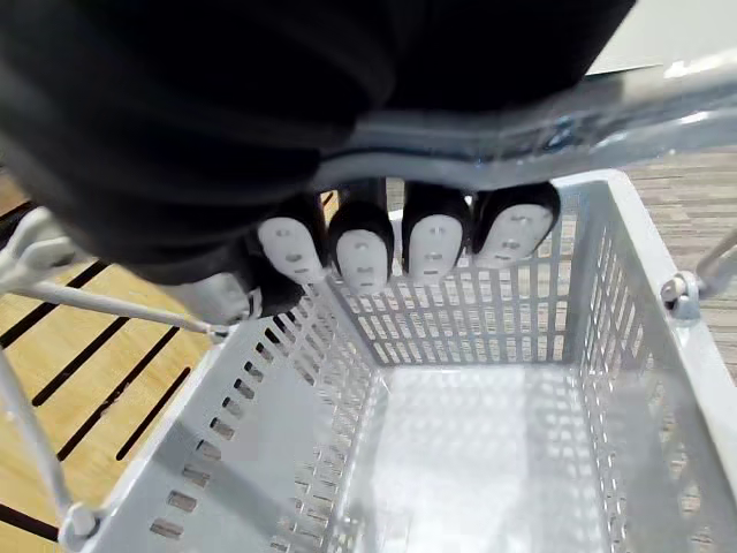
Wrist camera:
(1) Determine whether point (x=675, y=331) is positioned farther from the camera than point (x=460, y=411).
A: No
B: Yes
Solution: A
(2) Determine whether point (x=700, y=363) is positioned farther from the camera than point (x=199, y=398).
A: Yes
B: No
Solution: B
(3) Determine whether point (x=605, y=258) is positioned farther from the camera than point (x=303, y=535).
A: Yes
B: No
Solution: B
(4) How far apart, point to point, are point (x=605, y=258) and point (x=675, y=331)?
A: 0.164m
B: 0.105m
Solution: B
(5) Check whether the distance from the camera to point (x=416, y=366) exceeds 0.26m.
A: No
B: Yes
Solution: B
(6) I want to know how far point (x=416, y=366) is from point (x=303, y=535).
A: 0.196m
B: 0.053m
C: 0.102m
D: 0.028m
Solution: A
